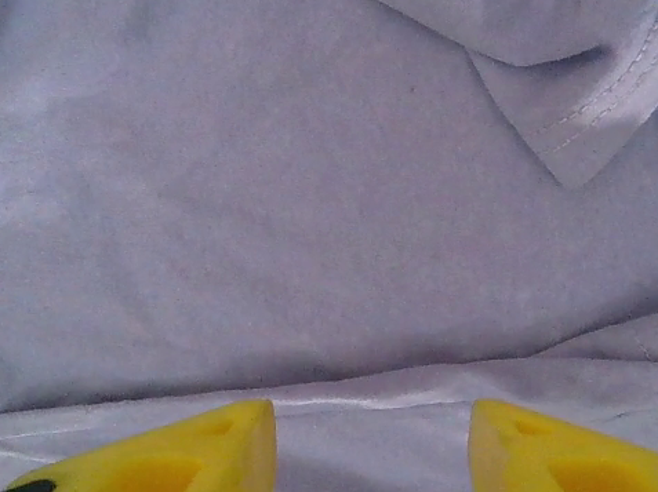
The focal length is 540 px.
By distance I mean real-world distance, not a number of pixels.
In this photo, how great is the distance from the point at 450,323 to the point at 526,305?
2.5cm

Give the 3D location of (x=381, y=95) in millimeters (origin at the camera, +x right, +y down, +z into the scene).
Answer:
(16, -44, 157)

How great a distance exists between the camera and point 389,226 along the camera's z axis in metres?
0.168

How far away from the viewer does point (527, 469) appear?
6.6 cm

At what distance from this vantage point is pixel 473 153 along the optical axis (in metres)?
0.158

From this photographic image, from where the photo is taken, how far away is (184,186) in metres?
0.173

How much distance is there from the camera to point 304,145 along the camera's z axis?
16.4 centimetres

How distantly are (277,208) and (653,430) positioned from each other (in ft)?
0.482

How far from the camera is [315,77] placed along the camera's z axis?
6.22 inches

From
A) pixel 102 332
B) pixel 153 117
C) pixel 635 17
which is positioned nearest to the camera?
pixel 635 17

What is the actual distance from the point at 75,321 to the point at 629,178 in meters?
0.187

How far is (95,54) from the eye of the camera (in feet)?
0.540

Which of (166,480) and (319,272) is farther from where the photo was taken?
(319,272)

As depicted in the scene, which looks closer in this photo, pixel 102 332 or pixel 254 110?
pixel 254 110

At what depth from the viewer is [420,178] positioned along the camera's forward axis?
163mm

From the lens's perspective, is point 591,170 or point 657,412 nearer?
point 591,170

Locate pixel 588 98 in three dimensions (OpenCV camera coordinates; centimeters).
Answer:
(7.5, -4.3, 14.9)

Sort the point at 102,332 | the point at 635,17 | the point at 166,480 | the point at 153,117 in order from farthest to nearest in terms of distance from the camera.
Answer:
1. the point at 102,332
2. the point at 153,117
3. the point at 635,17
4. the point at 166,480

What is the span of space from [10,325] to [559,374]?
0.188m

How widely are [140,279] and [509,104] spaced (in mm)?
131

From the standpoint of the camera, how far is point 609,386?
17.3 cm

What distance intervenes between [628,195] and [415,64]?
75 millimetres

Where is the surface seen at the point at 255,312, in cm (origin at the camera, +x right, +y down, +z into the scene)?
(-2.4, 2.2, 18.3)
